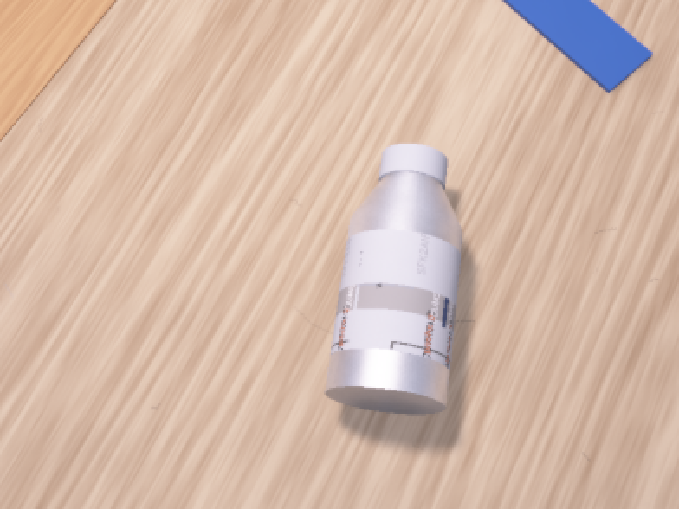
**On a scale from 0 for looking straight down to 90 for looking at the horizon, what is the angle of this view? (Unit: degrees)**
Approximately 20°

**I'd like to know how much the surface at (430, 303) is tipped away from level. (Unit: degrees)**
Approximately 36°

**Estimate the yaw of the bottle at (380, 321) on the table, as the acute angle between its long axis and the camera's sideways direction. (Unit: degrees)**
Approximately 82°

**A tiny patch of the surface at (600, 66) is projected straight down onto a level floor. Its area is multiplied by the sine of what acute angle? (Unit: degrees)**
Approximately 89°

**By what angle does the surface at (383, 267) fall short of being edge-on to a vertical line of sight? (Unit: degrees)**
Approximately 76°

